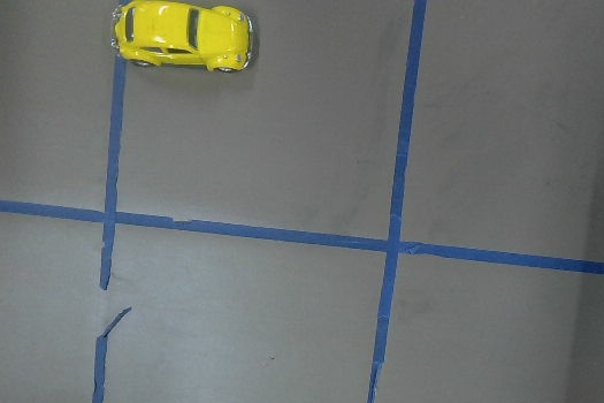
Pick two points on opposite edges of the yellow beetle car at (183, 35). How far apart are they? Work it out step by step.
Real size ~ 11.0 cm
Edges: (113, 30), (252, 40)
Size in pixels = sqrt((252 - 113)**2 + (40 - 30)**2) = 139 px
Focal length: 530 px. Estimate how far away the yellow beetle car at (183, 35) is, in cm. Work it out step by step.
Distance from the camera = focal length * real size / size in pixels = 530 * 11.0 / 139 = 41.9 cm
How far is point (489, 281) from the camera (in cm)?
45.8
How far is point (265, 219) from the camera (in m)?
0.457
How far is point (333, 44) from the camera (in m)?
0.440
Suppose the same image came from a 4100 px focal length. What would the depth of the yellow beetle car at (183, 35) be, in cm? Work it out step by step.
Distance from the camera = focal length * real size / size in pixels = 4100 * 11.0 / 139 = 324.5 cm
